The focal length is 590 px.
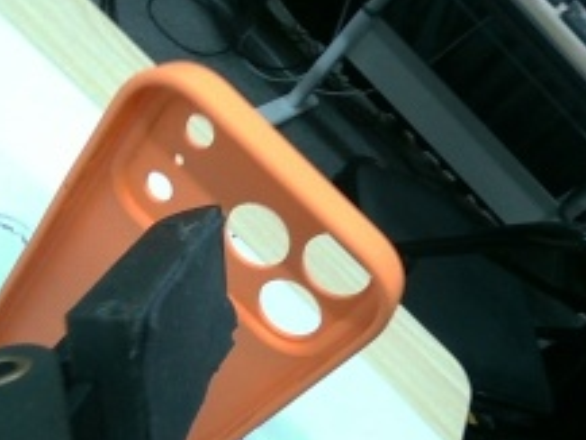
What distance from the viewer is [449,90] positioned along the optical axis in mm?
1557

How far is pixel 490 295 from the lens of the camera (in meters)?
0.917

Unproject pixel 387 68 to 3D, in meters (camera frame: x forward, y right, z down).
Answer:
(1.573, 0.260, -0.413)

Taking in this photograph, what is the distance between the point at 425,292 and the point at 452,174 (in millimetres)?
1319

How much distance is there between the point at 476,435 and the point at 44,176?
1.010 meters

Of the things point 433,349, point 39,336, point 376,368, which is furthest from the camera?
point 433,349

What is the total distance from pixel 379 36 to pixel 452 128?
31.7cm

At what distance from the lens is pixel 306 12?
1741mm

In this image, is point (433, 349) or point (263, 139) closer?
point (263, 139)

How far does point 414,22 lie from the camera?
1.653 m

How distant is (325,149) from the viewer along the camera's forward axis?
5.703 ft

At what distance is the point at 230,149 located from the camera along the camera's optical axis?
0.129 metres

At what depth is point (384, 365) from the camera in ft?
1.236

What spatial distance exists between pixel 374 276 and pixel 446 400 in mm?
307

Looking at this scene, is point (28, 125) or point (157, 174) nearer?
point (157, 174)

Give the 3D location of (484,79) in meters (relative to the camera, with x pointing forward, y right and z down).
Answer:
(1.638, 0.556, -0.407)

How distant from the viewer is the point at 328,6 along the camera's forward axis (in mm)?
1705

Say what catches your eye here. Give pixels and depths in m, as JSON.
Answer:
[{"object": "case", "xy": [263, 357], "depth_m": 0.153}]
